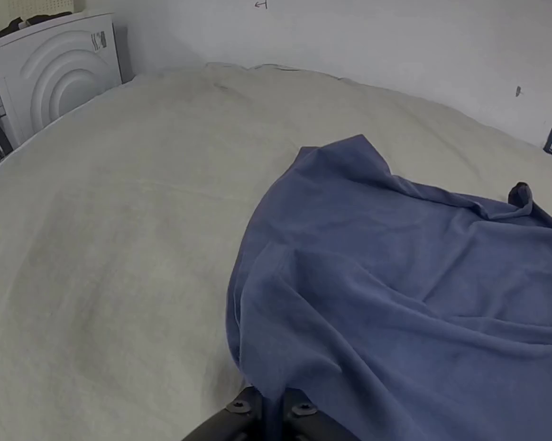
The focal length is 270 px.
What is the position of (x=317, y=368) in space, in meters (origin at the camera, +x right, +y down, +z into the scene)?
(0.023, 0.080, 0.131)

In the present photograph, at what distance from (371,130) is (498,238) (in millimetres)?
278

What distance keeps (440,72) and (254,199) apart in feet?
3.08

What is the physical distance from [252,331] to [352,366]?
0.204 ft

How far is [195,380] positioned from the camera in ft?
0.46

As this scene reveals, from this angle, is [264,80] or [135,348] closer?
[135,348]

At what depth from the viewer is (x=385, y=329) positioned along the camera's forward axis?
6.29 inches

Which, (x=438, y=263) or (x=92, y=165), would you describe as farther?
(x=92, y=165)

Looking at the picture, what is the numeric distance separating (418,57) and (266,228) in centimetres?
94.3

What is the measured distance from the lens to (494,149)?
506mm

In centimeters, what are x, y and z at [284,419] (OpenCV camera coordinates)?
(0.3, 6.5, 7.1)

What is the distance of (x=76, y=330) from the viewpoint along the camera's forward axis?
0.15 meters

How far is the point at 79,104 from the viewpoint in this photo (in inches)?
30.90

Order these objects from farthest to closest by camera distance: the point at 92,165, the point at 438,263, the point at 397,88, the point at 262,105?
1. the point at 397,88
2. the point at 262,105
3. the point at 92,165
4. the point at 438,263

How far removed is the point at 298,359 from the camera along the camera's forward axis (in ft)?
0.42

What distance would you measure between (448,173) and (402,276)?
0.828 feet

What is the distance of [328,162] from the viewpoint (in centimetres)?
27.6

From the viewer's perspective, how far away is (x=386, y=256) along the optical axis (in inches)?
8.21

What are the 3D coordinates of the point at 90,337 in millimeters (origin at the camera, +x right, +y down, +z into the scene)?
(-136, 78, 152)

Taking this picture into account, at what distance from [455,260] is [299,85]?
60.1cm

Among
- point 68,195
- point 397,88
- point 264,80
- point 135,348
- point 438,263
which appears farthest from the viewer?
point 397,88

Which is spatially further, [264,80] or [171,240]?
[264,80]

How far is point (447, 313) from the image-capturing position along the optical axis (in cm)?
16.9
